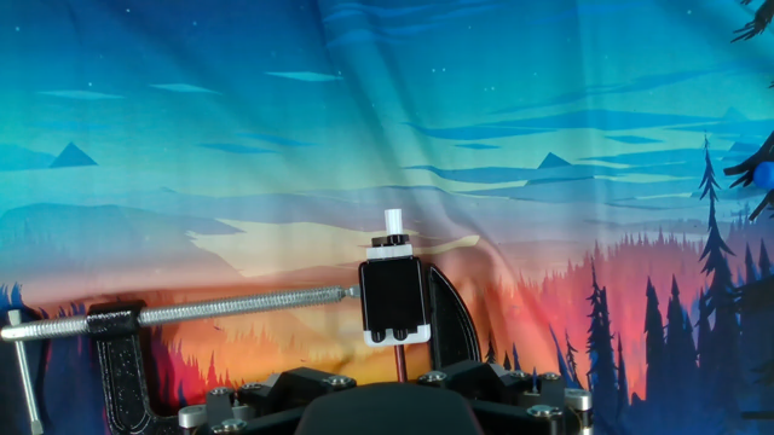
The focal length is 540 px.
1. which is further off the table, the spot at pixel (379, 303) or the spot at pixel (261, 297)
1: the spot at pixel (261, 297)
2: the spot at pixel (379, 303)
2
